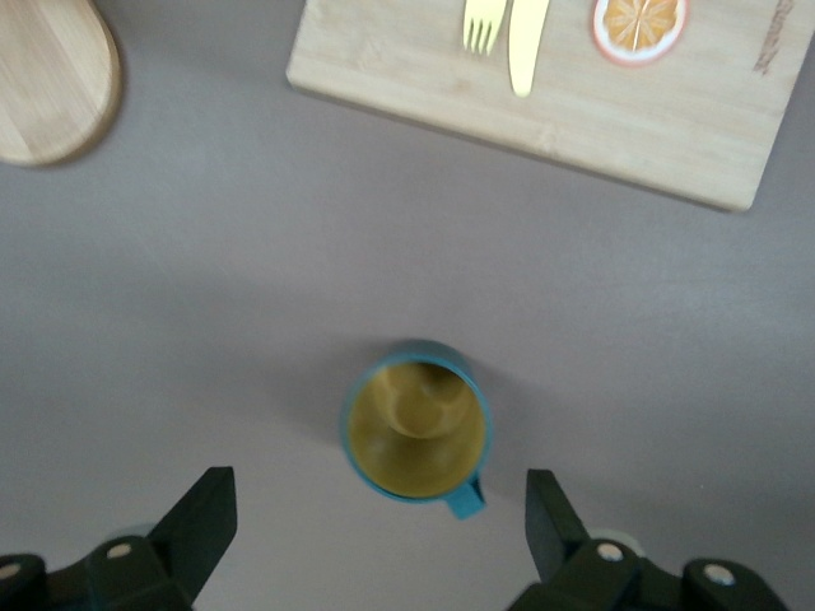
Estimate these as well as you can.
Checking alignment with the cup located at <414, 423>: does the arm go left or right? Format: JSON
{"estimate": "right"}
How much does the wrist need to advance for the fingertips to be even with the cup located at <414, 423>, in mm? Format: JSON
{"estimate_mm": 194}
